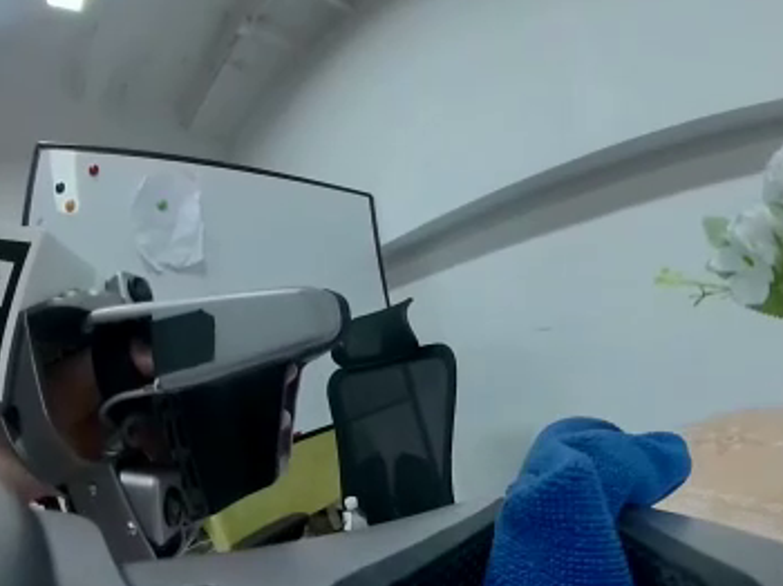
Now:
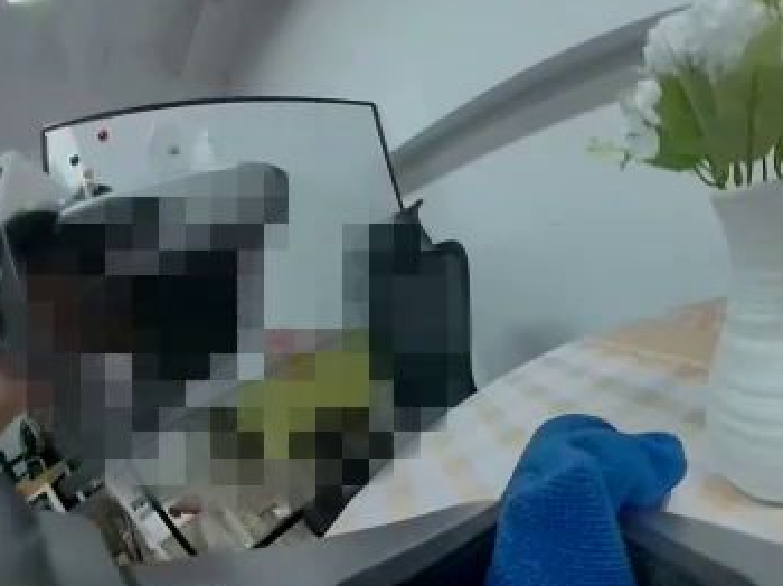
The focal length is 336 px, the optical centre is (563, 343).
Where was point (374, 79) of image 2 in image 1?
[377, 168]
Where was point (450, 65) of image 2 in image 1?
[452, 166]
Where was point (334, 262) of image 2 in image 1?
hidden
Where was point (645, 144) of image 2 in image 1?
[747, 285]
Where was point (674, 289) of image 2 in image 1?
[667, 399]
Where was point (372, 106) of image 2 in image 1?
[369, 196]
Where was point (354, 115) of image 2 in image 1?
[349, 203]
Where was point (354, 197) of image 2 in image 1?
[341, 286]
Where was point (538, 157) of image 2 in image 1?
[530, 263]
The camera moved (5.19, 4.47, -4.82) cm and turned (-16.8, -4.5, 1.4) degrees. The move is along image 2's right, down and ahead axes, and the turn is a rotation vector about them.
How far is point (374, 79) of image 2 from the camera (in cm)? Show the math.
Match in image 1: (377, 168)
Lens distortion: too large to triangulate
Depth ≈ 113.4 cm
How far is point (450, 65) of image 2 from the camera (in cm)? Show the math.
Match in image 1: (452, 166)
Lens distortion: too large to triangulate
Depth ≈ 98.0 cm
